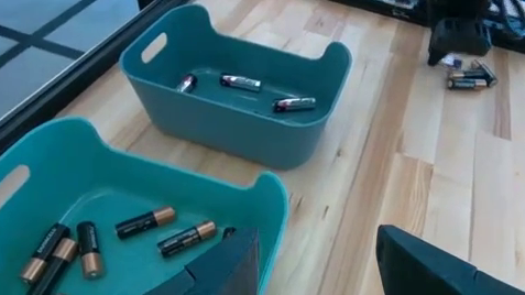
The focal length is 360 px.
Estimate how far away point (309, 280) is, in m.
0.302
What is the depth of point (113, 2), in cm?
196.5
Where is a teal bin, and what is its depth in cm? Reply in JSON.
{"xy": [220, 117], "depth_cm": 32.0}
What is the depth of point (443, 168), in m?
0.393
